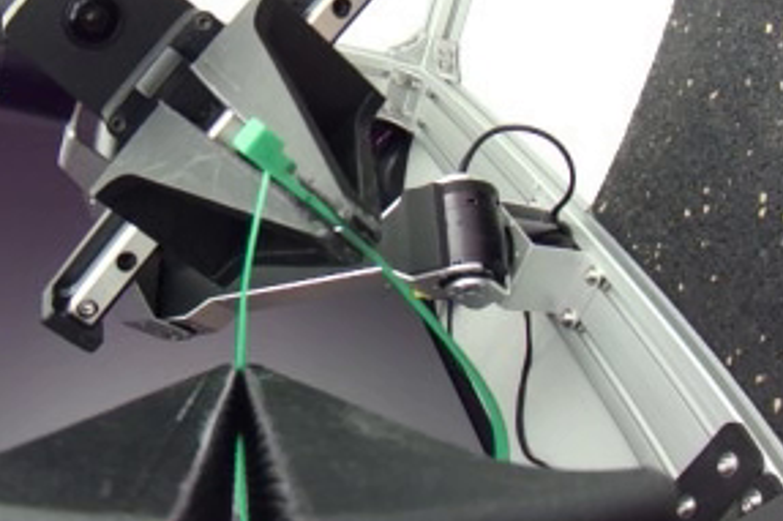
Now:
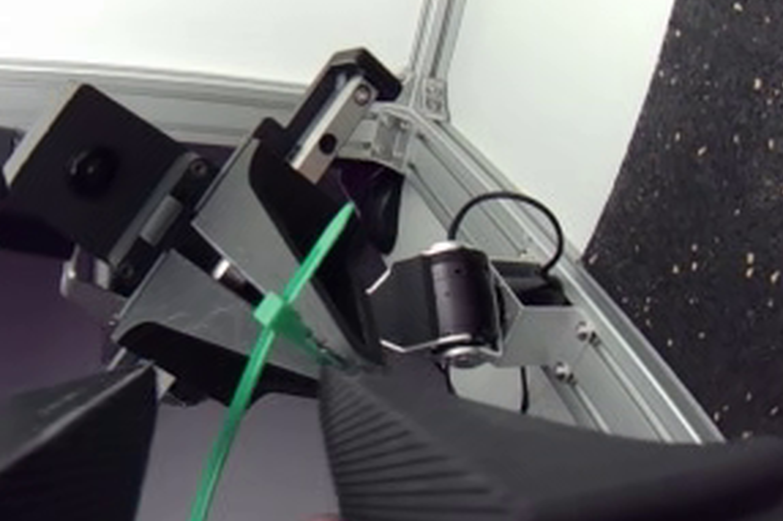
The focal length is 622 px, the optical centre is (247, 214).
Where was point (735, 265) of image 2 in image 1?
[747, 206]
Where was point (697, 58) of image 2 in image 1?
[709, 7]
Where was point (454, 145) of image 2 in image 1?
[464, 103]
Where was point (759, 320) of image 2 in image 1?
[773, 260]
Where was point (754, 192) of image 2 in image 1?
[766, 132]
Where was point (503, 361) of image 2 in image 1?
[510, 302]
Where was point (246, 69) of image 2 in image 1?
hidden
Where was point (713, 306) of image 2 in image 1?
[725, 248]
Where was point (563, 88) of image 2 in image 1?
[576, 44]
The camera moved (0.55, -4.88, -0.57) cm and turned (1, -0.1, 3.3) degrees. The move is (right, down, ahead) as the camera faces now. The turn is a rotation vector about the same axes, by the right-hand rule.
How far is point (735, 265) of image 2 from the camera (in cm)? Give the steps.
Same point in image 1: (747, 206)
Lens distortion: too large to triangulate
Depth ≈ 29.3 cm
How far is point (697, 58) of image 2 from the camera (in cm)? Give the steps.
Same point in image 1: (709, 7)
Lens distortion: too large to triangulate
Depth ≈ 32.8 cm
